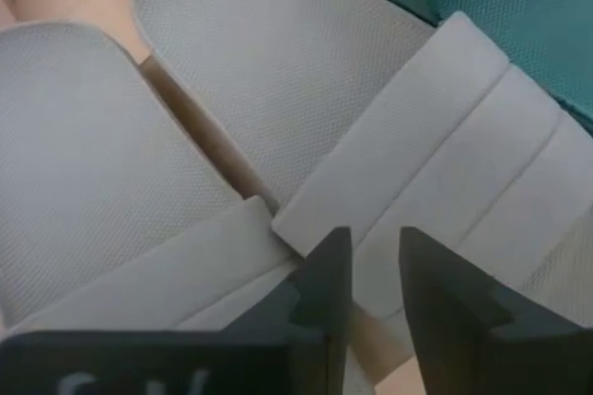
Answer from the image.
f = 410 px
Input: To reach the strap-up grey slide located at <430, 143>, how far do I go left or right, up or down, forward or back (m)? Digits only. Count right and up and forward as positive.
Output: [0.016, 0.020, 0.022]
